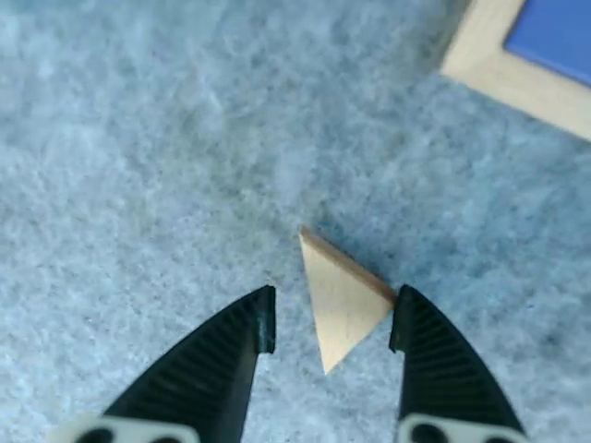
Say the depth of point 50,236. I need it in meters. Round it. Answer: roughly 0.13m
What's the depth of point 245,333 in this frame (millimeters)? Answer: roughly 103mm
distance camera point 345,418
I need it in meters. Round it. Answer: roughly 0.15m
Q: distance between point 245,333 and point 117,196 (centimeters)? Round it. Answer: roughly 6cm
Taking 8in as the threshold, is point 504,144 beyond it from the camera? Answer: no
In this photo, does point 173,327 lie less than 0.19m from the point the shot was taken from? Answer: yes
